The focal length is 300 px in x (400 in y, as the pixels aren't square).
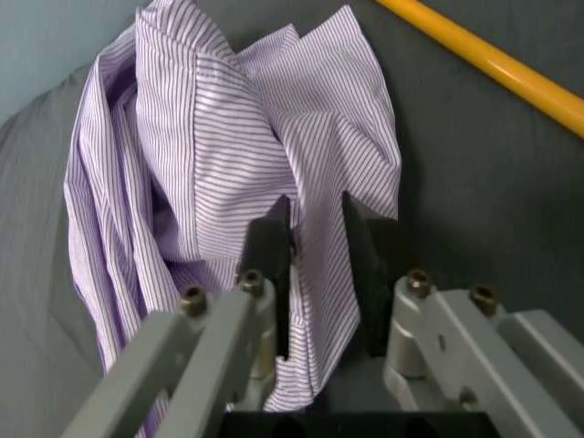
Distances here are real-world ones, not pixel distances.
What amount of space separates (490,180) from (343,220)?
0.077m

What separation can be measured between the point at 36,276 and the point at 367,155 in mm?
467

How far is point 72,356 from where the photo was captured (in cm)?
32.4

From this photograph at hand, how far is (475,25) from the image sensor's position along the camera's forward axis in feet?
0.565

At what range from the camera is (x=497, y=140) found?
0.155 m

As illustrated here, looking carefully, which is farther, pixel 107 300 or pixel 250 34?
pixel 250 34

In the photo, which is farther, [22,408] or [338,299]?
[22,408]

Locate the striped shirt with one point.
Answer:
(210, 137)

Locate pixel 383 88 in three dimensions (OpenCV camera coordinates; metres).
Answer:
(0.059, -0.061, 0.184)

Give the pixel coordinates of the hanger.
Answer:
(493, 64)

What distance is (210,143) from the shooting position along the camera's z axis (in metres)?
0.145

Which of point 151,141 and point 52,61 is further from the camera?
point 52,61

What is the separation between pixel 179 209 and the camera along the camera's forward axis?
155 millimetres

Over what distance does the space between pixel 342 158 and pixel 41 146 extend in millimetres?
610

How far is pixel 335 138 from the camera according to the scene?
0.158 metres

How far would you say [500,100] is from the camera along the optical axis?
15.9 centimetres

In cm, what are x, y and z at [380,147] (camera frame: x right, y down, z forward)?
(5.1, -3.1, 16.7)

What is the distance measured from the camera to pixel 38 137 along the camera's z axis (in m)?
0.552

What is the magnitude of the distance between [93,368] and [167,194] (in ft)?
0.772
